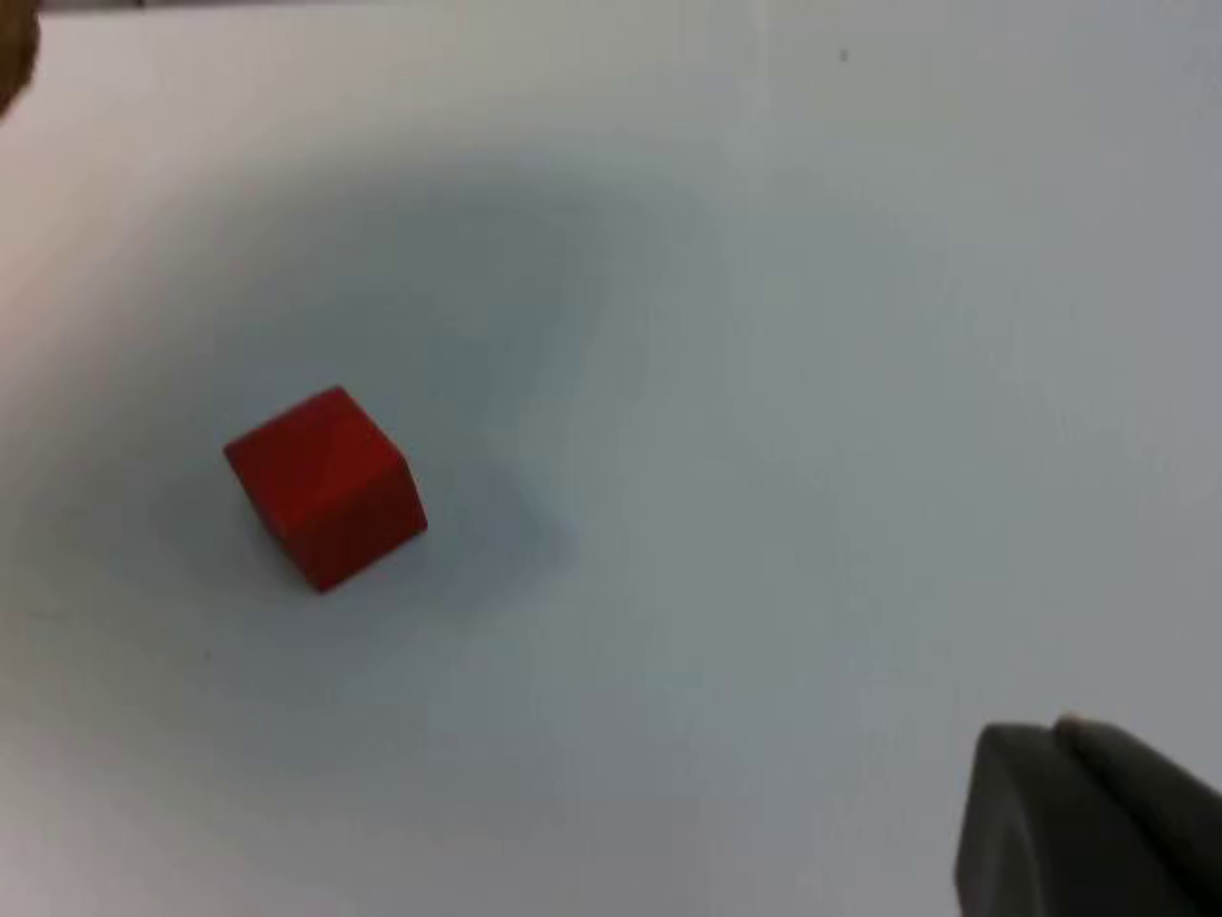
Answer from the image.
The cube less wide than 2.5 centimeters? no
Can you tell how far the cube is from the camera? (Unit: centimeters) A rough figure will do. 42
